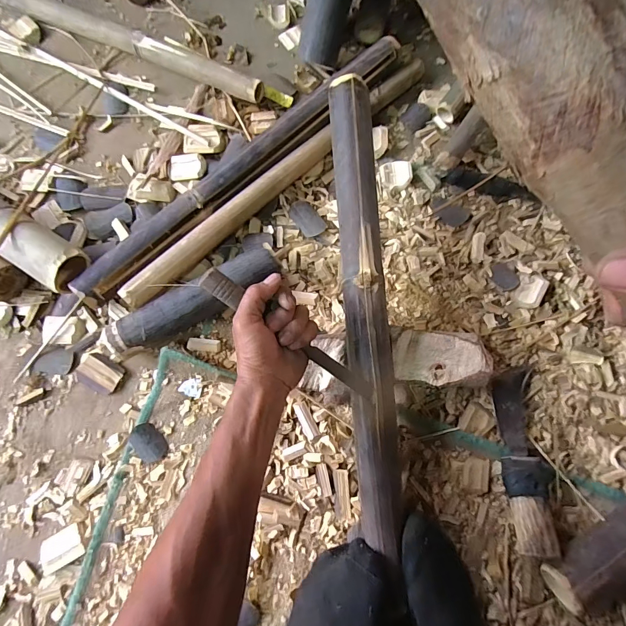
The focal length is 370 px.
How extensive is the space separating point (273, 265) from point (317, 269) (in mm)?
76

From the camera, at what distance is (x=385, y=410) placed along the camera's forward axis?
0.449 metres

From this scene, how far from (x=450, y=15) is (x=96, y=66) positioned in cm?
78.1

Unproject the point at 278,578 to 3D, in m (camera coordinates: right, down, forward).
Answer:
(-0.044, 0.339, 0.477)

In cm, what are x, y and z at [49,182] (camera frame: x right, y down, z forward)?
(-44.4, -22.0, 62.7)

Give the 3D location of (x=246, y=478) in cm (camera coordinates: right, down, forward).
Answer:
(-6.0, 14.8, 33.3)

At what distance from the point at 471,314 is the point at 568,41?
1.488 ft

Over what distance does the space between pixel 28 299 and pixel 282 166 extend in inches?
17.46

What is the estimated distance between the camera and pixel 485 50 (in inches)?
6.57

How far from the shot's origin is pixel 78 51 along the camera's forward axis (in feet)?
2.316

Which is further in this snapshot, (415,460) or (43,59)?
(43,59)

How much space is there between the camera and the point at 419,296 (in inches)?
22.83

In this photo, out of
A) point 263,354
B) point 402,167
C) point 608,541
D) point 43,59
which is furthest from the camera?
point 43,59

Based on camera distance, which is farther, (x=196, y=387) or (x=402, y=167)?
(x=402, y=167)

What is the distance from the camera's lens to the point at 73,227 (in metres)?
0.608

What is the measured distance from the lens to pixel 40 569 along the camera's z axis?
477 mm

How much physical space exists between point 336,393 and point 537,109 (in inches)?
15.70

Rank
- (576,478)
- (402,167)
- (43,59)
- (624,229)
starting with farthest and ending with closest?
(43,59)
(402,167)
(576,478)
(624,229)

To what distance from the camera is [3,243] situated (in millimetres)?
513

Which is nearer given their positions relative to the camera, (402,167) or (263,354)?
(263,354)

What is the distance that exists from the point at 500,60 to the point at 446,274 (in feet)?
1.451

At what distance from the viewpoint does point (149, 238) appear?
0.546m

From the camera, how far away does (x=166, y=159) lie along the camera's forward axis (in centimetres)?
63.5
